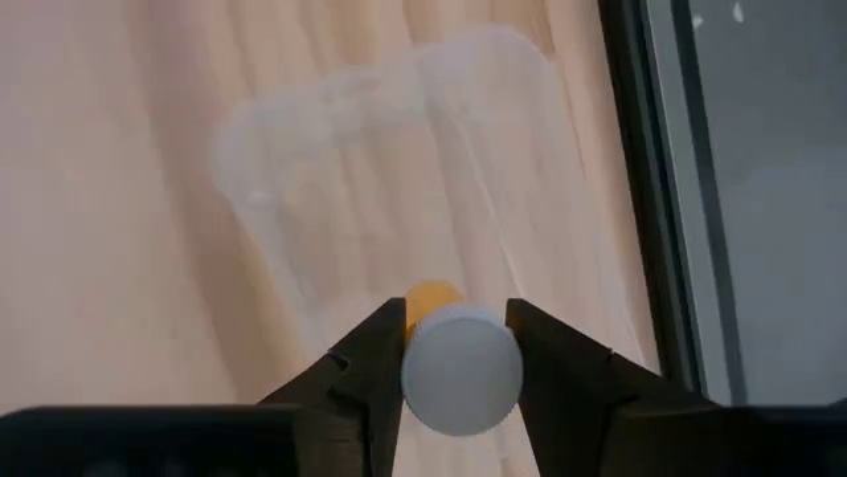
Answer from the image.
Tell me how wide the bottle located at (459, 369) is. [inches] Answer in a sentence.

The bottle located at (459, 369) is approximately 1.0 in in width.

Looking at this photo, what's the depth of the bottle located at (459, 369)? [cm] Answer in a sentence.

The bottle located at (459, 369) lies at roughly 8.8 cm from the camera.

